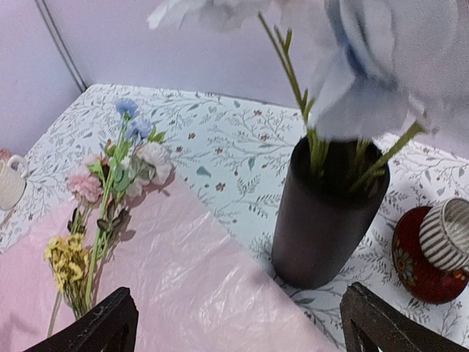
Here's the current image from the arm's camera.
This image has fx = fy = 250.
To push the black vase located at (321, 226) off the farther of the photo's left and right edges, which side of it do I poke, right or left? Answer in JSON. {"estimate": "right"}
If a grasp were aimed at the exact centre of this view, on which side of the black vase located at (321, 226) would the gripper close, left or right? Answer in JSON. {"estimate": "left"}
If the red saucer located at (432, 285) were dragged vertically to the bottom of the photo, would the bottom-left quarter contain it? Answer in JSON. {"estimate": "no"}
